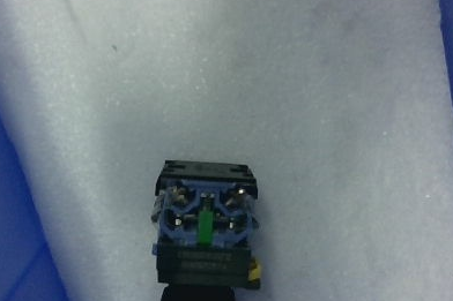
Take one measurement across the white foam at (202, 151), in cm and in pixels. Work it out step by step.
Actual span ≈ 16.9 cm
Opposite edges: (29, 180), (452, 110)
Span in the image = √((452 - 29)² + (180 - 110)²) = 429 px
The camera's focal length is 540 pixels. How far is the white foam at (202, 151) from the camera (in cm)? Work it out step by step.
Distance = focal length × actual span / span in the image = 540 × 16.9 / 429 = 21.3 cm
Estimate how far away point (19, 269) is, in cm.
19.3
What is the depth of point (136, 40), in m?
0.202
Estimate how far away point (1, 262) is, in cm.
18.3
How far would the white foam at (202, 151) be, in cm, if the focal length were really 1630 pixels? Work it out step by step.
Distance = focal length × actual span / span in the image = 1630 × 16.9 / 429 = 64.2 cm
